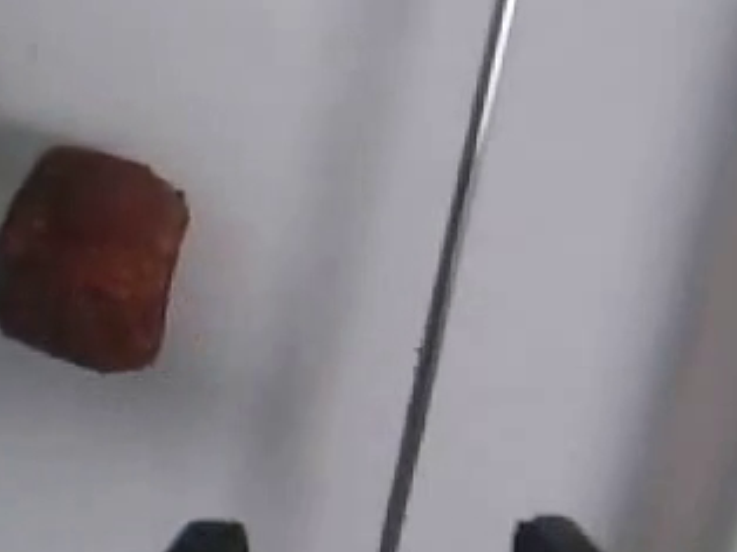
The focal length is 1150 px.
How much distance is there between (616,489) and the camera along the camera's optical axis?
14.9 cm

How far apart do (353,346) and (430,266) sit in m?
0.015

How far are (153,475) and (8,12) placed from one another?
2.54 inches

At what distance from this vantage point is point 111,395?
15.8cm

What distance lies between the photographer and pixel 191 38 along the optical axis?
0.139 m

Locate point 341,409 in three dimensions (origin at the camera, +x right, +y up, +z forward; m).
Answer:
(-0.004, -0.018, 0.153)

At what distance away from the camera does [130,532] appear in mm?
165

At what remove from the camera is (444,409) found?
150 millimetres

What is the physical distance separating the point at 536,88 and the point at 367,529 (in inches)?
2.54

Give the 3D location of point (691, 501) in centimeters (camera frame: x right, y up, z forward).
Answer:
(4.0, -2.8, 14.4)

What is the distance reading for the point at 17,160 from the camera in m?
0.149

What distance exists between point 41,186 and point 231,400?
3.9 centimetres

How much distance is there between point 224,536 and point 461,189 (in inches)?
2.06

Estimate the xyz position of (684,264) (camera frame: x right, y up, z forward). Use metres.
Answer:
(0.038, 0.001, 0.138)

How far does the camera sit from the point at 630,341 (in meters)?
0.142

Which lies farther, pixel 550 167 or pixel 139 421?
pixel 139 421

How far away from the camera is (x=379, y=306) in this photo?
14.7 centimetres

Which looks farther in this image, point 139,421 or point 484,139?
point 139,421

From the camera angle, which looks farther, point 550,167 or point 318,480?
point 318,480

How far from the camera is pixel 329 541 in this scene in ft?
0.524

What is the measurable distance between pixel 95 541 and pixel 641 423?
79 mm
